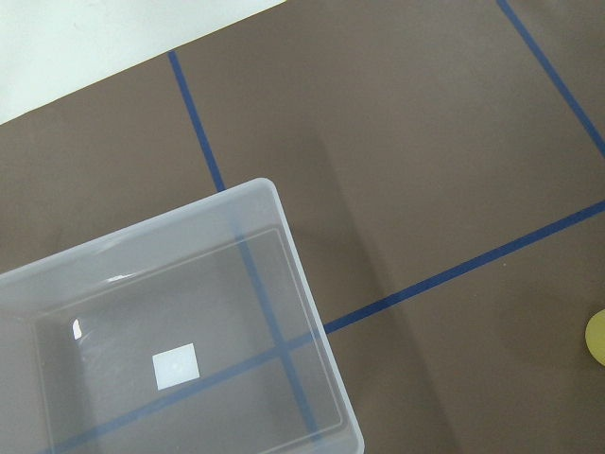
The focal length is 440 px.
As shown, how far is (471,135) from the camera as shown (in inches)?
19.64

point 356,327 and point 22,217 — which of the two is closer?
point 356,327

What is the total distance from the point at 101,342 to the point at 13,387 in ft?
0.290

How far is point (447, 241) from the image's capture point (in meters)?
0.466

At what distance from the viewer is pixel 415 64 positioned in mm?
532

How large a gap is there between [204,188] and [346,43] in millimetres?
253

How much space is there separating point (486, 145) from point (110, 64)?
1.569 feet

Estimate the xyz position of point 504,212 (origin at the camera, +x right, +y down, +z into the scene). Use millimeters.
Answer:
(215, -18, 470)

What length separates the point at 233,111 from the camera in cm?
53.6

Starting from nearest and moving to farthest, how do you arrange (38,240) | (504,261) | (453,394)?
1. (453,394)
2. (504,261)
3. (38,240)

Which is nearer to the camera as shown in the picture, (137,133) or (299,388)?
(299,388)

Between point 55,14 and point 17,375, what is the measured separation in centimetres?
47.6

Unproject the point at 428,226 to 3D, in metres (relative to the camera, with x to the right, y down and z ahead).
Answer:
(0.135, -0.003, 0.472)

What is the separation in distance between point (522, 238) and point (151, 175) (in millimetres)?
418

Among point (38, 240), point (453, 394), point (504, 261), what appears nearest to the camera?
point (453, 394)

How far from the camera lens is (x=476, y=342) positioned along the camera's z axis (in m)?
0.434

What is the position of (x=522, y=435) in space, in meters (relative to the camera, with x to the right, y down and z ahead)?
(0.203, 0.191, 0.406)

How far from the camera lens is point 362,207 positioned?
1.591 ft

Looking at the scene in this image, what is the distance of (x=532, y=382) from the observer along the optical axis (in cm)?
41.9

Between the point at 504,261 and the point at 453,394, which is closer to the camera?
the point at 453,394

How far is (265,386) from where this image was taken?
1.438 ft

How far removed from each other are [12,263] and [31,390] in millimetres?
147

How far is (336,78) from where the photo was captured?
536mm
